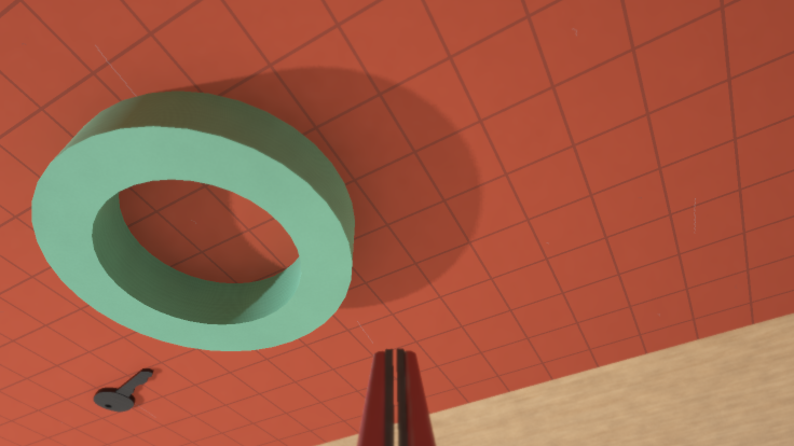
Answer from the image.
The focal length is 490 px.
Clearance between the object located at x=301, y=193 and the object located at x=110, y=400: 6.6 cm
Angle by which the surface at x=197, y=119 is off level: 90 deg
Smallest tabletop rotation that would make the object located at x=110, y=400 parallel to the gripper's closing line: 43 deg
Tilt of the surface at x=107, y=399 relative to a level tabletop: 1 deg
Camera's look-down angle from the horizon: 50 deg
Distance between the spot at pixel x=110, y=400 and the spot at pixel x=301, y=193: 21.6 cm
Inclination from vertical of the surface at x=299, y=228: 90 deg
